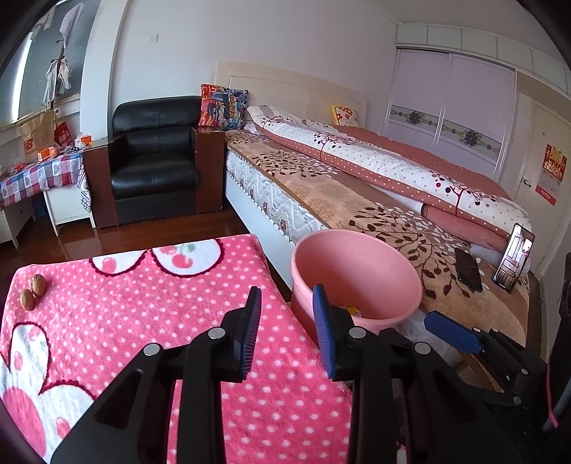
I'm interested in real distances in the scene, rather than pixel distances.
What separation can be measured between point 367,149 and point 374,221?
1.261ft

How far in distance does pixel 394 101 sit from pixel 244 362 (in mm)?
3352

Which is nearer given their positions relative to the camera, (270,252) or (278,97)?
(270,252)

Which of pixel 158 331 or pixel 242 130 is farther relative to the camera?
pixel 242 130

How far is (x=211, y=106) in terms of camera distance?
1.382 m

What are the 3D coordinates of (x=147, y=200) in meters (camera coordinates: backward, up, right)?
(-1.124, 0.212, -0.838)

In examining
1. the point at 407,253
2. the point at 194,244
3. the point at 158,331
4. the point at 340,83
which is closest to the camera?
the point at 158,331

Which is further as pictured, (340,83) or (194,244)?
(340,83)

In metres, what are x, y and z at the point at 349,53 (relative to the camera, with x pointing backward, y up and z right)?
(-1.801, 2.081, 0.722)

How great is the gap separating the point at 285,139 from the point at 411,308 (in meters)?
1.094

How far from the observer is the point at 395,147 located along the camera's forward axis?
1415 millimetres

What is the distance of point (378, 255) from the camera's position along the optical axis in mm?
413

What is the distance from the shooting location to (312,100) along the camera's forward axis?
1885 millimetres

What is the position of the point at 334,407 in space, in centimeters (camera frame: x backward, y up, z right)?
(-16.8, -17.4, 4.8)

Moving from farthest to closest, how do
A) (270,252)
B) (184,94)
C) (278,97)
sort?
(278,97) → (184,94) → (270,252)

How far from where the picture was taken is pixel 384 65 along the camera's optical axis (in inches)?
81.11

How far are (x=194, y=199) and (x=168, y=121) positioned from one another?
70.9 centimetres

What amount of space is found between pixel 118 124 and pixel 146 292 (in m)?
1.686

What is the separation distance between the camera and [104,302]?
0.723 feet

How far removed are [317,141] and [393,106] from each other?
242.0 cm

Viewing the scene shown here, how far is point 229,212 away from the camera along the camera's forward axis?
1.448 meters

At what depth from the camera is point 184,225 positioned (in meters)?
1.265

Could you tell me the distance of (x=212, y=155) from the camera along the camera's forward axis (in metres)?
1.209
